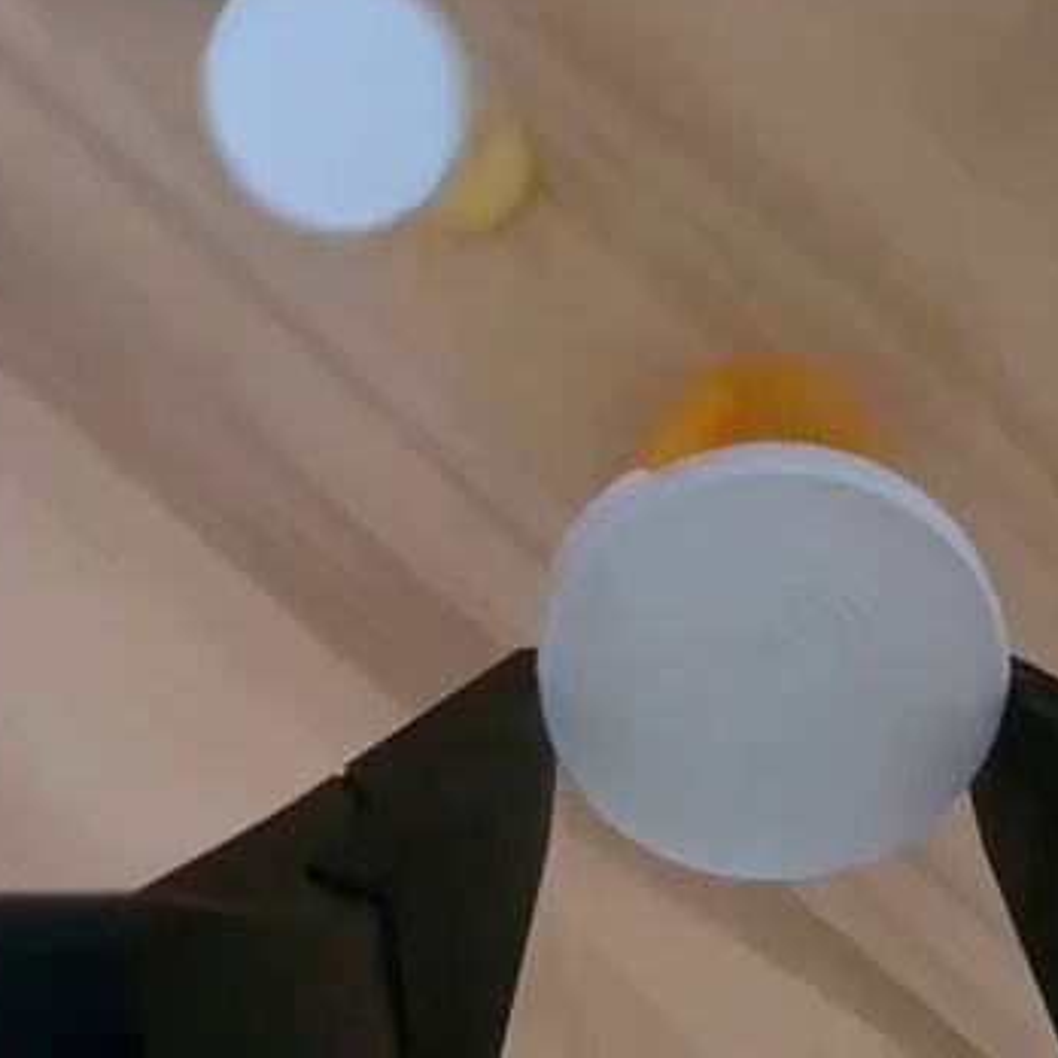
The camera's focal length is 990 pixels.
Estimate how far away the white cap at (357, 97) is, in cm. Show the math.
Real size ≈ 2.7 cm
Edge pixels: (205, 97), (469, 97)
Apparent size = 469 - 205 = 264 px
Depth = focal length × real size / apparent size = 990 × 2.7 / 264 = 10.1 cm
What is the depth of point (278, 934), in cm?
4.6
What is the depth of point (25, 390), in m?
0.212
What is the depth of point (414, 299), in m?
0.207
